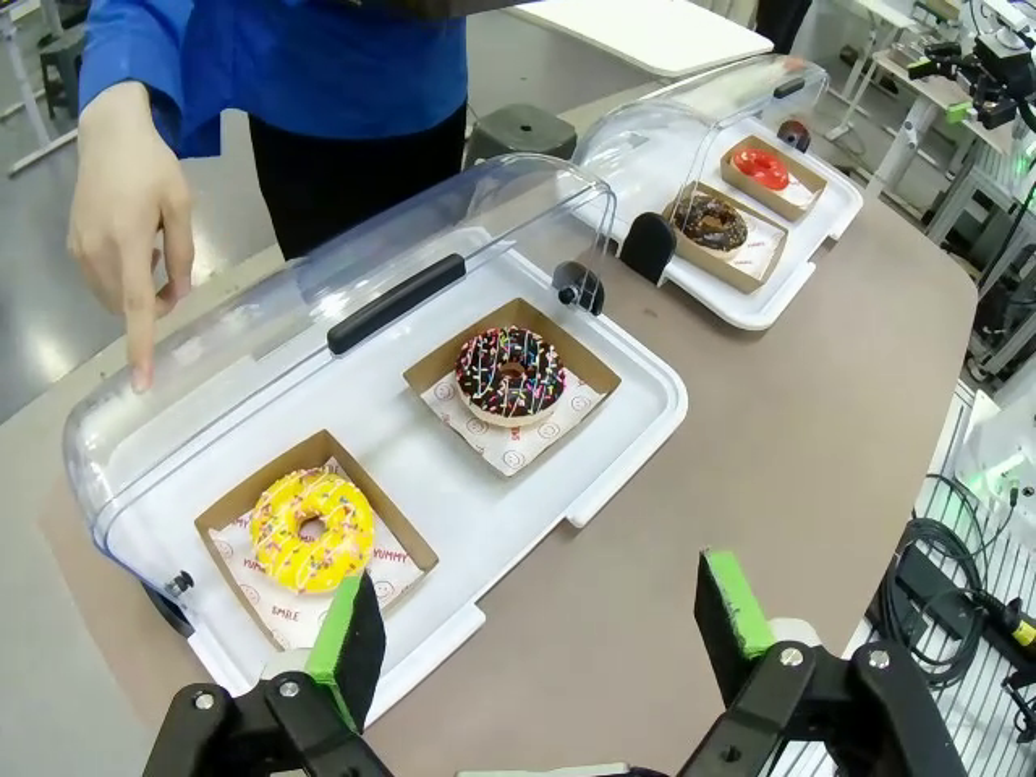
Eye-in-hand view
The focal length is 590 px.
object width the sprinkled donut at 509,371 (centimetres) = 8.9
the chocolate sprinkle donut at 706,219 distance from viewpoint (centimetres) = 65.9
